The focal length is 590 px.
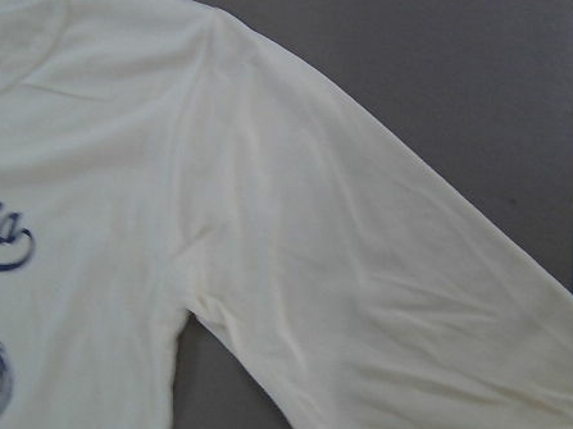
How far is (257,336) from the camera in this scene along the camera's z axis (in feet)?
1.001

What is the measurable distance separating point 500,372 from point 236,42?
0.232 meters

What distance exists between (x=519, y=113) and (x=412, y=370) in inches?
5.36

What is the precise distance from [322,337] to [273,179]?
0.292 ft

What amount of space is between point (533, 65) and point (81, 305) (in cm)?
27.7

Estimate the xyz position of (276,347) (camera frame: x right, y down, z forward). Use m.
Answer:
(-0.005, 0.068, 0.300)

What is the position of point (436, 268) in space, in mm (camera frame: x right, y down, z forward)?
(73, 26, 284)

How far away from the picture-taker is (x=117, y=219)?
0.348m

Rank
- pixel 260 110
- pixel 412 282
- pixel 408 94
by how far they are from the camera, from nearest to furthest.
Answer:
pixel 412 282 → pixel 408 94 → pixel 260 110

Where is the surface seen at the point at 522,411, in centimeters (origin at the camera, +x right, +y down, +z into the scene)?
(10.5, 8.8, 25.7)

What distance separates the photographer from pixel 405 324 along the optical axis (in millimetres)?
282

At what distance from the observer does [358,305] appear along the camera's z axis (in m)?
0.291

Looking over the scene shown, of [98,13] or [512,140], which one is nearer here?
[512,140]

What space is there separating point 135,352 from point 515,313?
19.9 cm

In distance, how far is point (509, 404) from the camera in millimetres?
260

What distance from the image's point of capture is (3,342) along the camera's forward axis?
358mm

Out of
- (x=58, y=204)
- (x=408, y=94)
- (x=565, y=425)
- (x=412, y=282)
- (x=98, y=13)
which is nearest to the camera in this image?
(x=565, y=425)

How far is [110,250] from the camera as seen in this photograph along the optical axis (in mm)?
343

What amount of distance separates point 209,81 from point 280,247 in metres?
0.113

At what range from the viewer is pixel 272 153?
1.074 feet

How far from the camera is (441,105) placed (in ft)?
0.999

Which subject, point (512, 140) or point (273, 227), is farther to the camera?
point (273, 227)

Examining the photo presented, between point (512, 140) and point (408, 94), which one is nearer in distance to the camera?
point (512, 140)
